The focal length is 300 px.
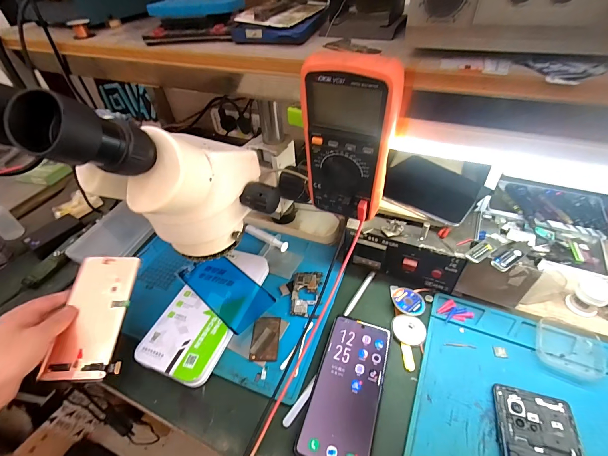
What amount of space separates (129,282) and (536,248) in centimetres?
61.5

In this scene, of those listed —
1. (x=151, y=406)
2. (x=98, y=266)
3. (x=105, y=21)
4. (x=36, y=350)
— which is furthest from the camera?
(x=105, y=21)

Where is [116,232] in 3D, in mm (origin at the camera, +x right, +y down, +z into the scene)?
(-370, 10, 602)

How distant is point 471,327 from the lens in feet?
1.31

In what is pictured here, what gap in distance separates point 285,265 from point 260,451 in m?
0.25

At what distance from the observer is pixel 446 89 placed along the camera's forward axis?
277 millimetres

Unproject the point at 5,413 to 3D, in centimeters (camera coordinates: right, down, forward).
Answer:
(-81.0, 50.2, 82.7)

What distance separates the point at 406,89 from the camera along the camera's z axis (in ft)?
0.94

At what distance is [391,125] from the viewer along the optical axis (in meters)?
0.28

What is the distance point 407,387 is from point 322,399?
0.10m

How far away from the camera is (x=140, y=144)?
21.9 centimetres

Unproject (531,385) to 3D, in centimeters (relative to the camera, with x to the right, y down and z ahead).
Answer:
(25.6, 17.8, 34.4)

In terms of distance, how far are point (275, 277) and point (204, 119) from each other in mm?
503

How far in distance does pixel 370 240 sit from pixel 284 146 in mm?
183

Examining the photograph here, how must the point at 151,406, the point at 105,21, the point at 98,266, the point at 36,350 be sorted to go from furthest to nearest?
the point at 105,21, the point at 98,266, the point at 151,406, the point at 36,350

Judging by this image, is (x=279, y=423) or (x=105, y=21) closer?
(x=279, y=423)

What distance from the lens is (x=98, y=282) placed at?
40.9cm

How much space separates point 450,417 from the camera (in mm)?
332

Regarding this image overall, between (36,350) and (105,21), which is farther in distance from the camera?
(105,21)

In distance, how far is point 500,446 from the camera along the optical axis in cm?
30.7

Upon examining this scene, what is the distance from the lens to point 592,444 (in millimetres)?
303

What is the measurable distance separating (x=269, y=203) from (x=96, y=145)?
16.3 centimetres

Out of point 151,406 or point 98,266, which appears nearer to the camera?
point 151,406
